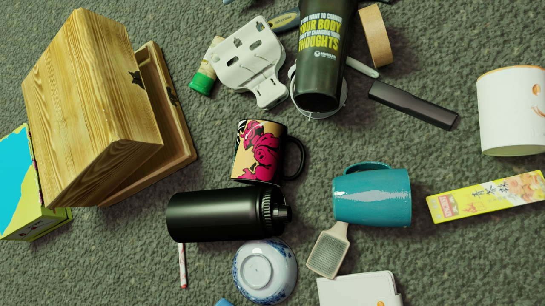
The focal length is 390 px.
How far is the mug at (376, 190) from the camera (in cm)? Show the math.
Edge pixels: (332, 194), (411, 194)
Actual size parallel to the image plane ~ 11.5 cm
Size in pixels = 411 - 332 = 79 px
Depth = focal length * actual size / size in pixels = 390 * 11.5 / 79 = 56.8 cm
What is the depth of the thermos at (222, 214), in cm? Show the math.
Edge pixels: (166, 219), (291, 210)
Actual size parallel to the image plane ~ 20.4 cm
Size in pixels = sqrt((291 - 166)**2 + (219 - 210)**2) = 125 px
Depth = focal length * actual size / size in pixels = 390 * 20.4 / 125 = 63.6 cm
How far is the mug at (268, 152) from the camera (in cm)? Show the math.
Edge pixels: (234, 154), (306, 154)
Actual size parallel to the image plane ~ 11.8 cm
Size in pixels = 306 - 234 = 72 px
Depth = focal length * actual size / size in pixels = 390 * 11.8 / 72 = 63.9 cm
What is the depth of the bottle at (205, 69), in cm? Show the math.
Edge pixels: (224, 38), (196, 91)
Actual size parallel to the image plane ~ 11.4 cm
Size in pixels = sqrt((224 - 196)**2 + (91 - 38)**2) = 60 px
Depth = focal length * actual size / size in pixels = 390 * 11.4 / 60 = 74.1 cm
